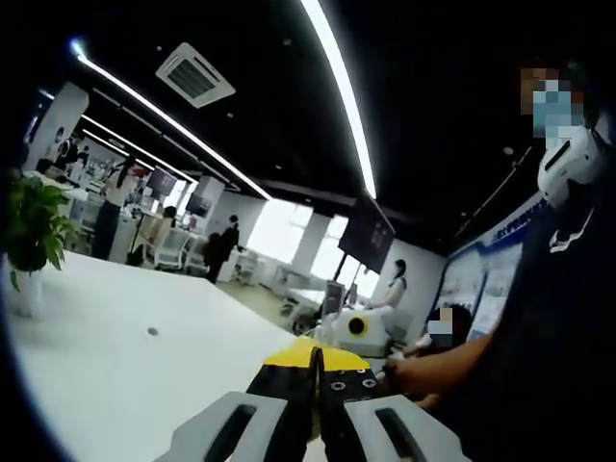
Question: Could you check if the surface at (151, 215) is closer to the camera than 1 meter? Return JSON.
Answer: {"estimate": false}

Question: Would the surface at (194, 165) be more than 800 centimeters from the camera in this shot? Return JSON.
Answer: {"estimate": false}

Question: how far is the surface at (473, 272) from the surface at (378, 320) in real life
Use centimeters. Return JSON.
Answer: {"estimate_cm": 283.4}

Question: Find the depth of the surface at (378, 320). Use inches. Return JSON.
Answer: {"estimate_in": 10.3}

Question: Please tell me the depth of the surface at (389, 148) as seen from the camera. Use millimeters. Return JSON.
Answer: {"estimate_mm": 2210}

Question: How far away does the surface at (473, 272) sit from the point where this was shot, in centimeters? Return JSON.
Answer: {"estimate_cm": 219.8}

